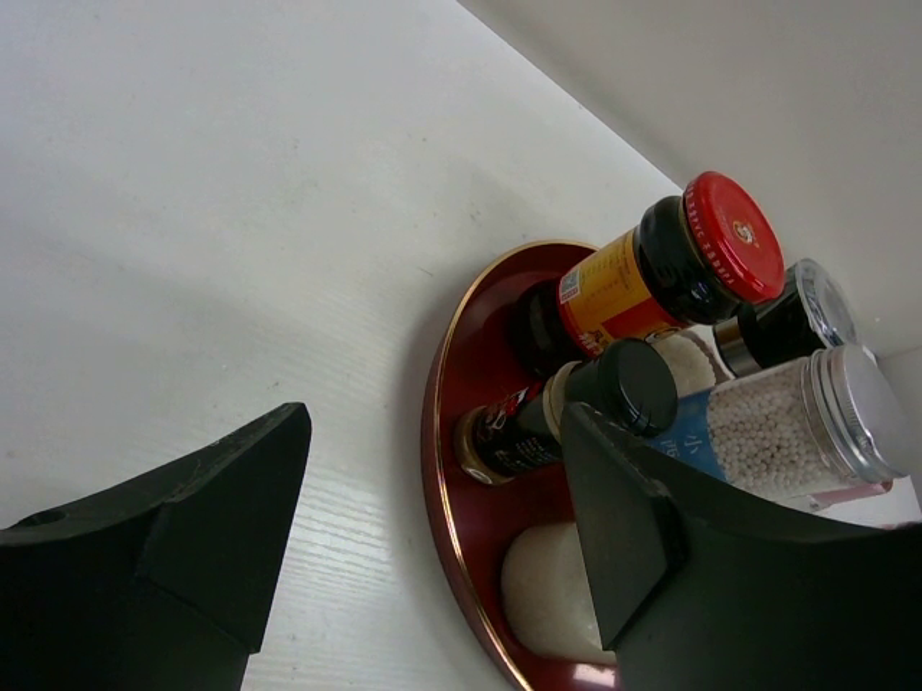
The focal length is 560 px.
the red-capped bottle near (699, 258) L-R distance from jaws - right by 4 inches
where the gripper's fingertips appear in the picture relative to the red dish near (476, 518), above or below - above
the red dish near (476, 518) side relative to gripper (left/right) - right
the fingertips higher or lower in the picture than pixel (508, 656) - higher
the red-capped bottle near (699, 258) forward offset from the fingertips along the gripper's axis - 4 inches
